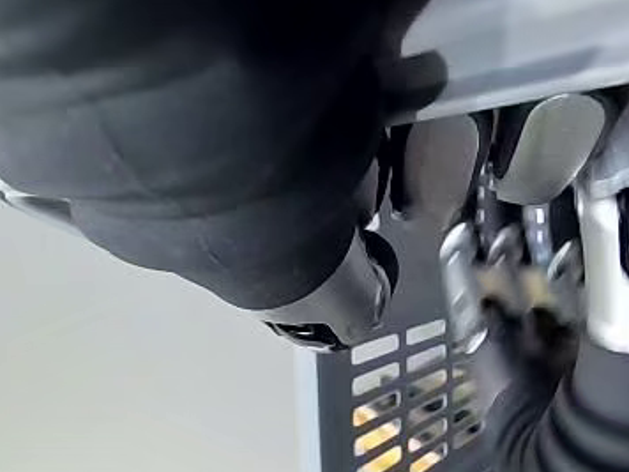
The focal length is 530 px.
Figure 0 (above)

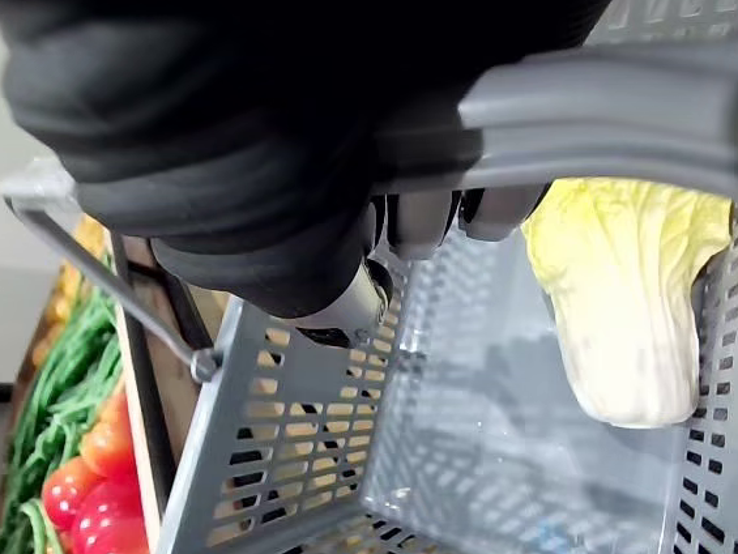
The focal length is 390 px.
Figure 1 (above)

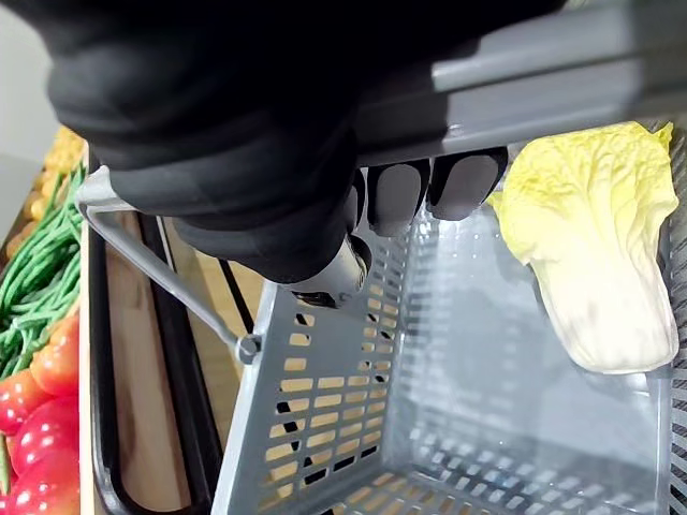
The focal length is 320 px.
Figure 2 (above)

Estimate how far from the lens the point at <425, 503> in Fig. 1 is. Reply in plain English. Estimated at 30.8 centimeters.
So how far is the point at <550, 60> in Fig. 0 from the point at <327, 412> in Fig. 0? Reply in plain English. About 21.5 centimeters, straight-line.
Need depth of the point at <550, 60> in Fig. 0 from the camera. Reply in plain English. About 7.1 centimeters.
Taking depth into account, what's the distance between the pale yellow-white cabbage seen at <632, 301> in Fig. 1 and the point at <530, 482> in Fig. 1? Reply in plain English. Looks like 14.9 centimeters.
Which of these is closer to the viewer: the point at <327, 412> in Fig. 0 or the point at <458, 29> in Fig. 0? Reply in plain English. the point at <458, 29> in Fig. 0
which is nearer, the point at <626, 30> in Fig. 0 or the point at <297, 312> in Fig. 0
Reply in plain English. The point at <626, 30> in Fig. 0 is closer to the camera.
